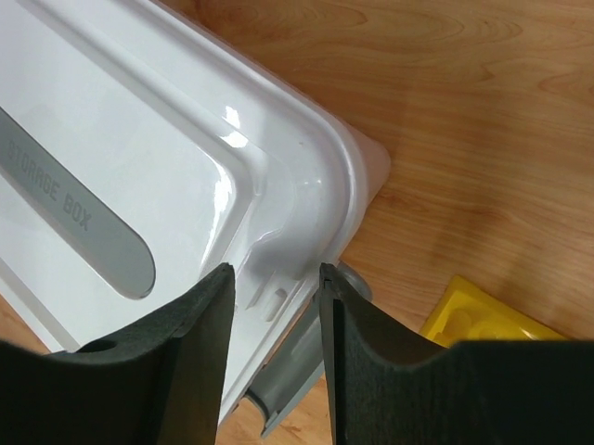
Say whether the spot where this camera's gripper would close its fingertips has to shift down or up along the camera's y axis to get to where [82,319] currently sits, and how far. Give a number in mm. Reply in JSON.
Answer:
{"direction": "down", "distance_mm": 35}

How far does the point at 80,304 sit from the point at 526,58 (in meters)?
0.286

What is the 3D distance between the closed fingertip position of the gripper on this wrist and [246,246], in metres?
0.017

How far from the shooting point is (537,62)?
225 mm

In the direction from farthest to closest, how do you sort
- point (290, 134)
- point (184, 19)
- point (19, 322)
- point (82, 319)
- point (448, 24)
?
1. point (19, 322)
2. point (448, 24)
3. point (82, 319)
4. point (184, 19)
5. point (290, 134)

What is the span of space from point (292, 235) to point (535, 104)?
0.588 feet

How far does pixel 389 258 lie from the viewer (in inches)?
11.53

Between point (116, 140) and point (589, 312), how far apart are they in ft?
0.913

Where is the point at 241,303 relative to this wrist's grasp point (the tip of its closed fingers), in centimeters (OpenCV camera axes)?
(-1.5, 1.4, 1.2)

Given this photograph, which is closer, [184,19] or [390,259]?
[184,19]

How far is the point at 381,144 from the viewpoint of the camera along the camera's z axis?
277mm

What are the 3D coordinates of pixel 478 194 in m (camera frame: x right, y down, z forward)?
(0.116, -0.018, 0.255)

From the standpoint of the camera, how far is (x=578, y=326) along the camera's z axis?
0.243 metres

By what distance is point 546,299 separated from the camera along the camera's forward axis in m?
0.248

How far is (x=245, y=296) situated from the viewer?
0.523 feet

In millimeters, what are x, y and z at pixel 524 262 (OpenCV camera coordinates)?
(143, 25, 250)

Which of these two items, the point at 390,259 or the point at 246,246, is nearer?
the point at 246,246

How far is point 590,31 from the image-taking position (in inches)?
8.33

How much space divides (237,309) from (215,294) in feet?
0.181

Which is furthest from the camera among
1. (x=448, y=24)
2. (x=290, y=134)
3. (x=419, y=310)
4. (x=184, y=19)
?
(x=419, y=310)

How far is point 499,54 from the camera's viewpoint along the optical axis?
23.3cm

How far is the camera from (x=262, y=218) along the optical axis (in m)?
0.151

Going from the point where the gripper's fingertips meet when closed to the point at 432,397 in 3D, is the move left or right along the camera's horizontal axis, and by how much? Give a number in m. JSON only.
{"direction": "right", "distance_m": 0.021}

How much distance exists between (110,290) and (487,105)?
0.239 meters

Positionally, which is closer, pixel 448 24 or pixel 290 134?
pixel 290 134

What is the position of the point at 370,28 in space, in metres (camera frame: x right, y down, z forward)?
(0.049, -0.130, 0.265)

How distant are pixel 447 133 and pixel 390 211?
0.065 metres
